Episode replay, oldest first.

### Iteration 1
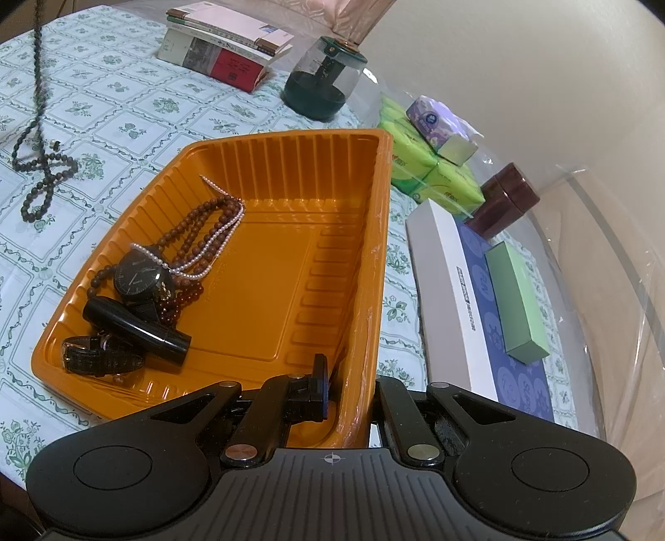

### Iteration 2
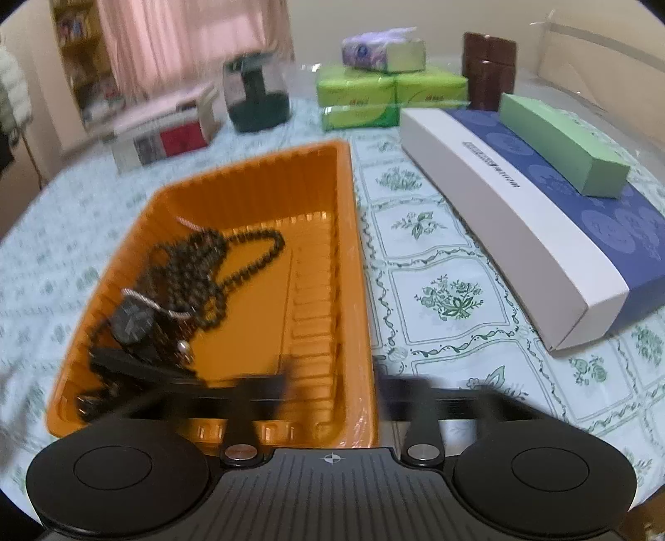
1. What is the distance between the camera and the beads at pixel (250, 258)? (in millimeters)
Its depth is about 269 millimeters.
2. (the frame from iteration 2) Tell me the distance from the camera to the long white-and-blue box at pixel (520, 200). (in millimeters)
Somewhere near 207 millimeters.
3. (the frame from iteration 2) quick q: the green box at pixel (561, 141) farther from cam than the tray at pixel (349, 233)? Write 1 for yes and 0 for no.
1
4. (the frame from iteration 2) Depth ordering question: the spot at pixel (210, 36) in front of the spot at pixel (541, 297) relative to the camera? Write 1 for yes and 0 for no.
0
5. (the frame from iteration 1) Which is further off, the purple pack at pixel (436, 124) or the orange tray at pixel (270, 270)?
The purple pack, it's more distant.
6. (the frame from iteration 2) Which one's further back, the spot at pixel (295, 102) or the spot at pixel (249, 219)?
The spot at pixel (295, 102) is the farther one.
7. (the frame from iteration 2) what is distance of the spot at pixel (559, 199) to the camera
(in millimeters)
Estimated at 212 millimeters.
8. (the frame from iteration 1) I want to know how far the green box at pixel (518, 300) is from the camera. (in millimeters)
I'd estimate 385 millimeters.
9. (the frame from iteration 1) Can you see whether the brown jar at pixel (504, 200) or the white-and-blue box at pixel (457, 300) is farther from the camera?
The brown jar is further away.
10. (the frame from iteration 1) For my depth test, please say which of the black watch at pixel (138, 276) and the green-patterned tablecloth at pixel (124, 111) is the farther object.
My answer is the green-patterned tablecloth.
